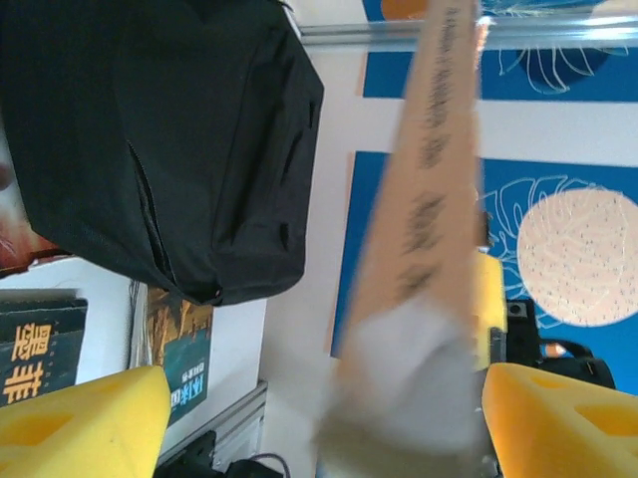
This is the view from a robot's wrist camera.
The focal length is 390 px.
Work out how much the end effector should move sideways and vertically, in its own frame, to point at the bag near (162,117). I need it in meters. 0.118 meters to the left, then 0.028 meters up
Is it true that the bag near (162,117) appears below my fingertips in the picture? no
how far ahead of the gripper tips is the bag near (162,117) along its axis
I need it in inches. 8.9 inches
